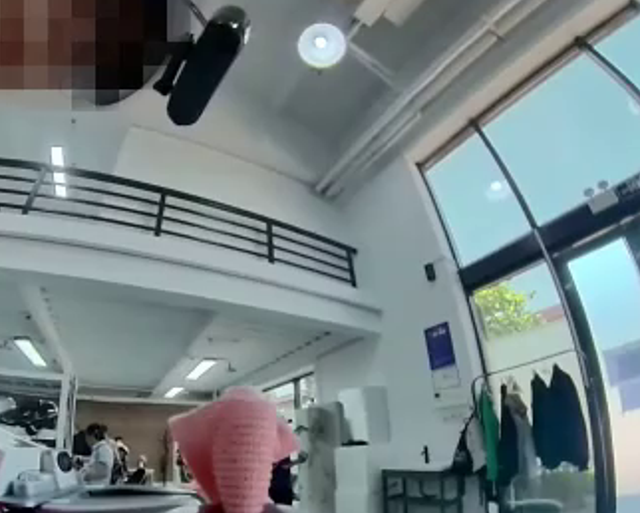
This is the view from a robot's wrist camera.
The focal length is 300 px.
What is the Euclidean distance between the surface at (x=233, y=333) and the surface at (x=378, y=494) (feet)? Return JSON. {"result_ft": 9.0}
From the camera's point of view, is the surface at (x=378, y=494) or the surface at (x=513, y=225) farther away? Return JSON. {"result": "surface at (x=513, y=225)"}
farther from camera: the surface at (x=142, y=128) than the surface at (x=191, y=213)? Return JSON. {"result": true}
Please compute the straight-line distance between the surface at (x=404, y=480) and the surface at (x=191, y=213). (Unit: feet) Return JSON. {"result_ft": 12.0}
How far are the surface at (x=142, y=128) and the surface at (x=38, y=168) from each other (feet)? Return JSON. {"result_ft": 5.6}
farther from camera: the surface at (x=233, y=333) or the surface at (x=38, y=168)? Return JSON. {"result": "surface at (x=233, y=333)"}
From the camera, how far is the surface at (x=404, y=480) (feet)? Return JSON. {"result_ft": 8.4}
